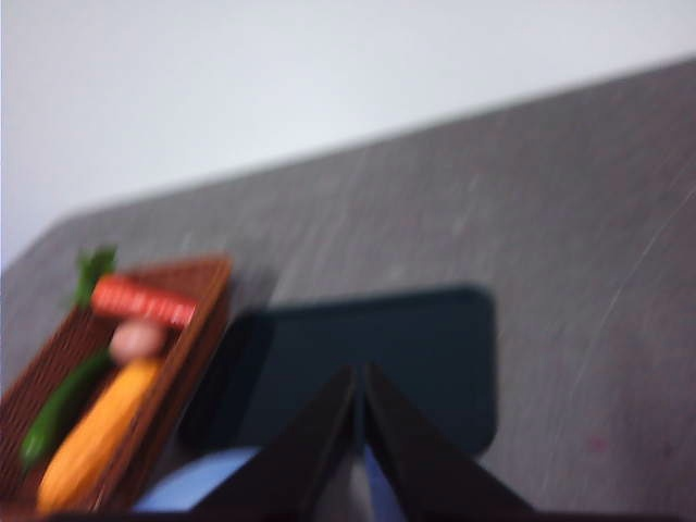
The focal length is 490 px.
The range from the camera to the egg is 483 millimeters.
The real width of the egg is roughly 54 millimeters.
For the green pepper seen at <57, 418>, the width is 30 millimeters.
Depth-wise, of the carrot seen at <116, 296> and the green pepper seen at <57, 418>, the nearer is the green pepper.
